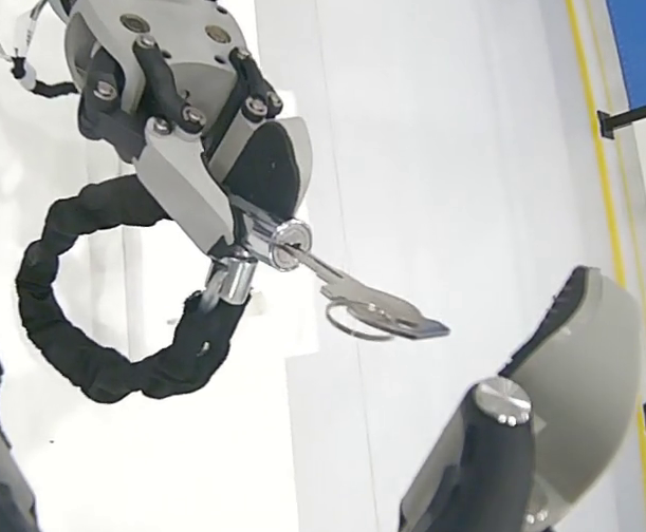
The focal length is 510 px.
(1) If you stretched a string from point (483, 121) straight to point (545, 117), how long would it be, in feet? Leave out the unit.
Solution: 1.6
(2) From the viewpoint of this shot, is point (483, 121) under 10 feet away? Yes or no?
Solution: yes
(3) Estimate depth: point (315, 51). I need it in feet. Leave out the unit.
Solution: 4.9
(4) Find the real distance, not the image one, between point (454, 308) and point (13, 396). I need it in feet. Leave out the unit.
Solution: 5.0
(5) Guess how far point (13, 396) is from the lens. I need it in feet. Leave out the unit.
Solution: 1.3
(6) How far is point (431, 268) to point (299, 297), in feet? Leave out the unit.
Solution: 4.0
